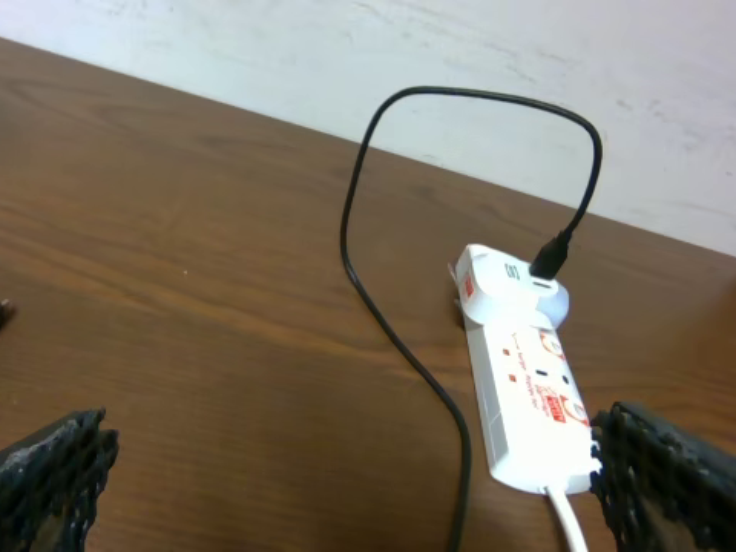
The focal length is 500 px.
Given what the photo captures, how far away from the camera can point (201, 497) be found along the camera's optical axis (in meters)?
0.22

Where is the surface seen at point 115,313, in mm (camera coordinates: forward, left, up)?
(283, 148, -22)

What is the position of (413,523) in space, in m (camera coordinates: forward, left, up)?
(0.239, -0.021, -0.118)

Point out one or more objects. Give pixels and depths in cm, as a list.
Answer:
- socket (522, 385): 29.9 cm
- pale wall (468, 63): 54.0 cm

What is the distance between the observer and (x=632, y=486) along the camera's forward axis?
80 millimetres

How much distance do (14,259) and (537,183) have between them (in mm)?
546

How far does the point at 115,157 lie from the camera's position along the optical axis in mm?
414

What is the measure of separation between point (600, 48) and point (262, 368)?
19.14 inches

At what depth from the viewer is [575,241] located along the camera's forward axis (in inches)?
21.31

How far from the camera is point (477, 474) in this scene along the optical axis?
0.898 ft

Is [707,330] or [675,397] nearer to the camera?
[675,397]

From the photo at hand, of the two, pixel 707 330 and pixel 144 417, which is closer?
pixel 144 417

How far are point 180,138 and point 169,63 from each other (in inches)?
5.35

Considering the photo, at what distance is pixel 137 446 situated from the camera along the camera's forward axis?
0.740 feet

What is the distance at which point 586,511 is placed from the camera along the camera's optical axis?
0.896ft

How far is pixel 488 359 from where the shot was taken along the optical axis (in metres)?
0.32

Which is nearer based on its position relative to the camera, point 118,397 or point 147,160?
point 118,397

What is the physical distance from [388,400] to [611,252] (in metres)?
0.37
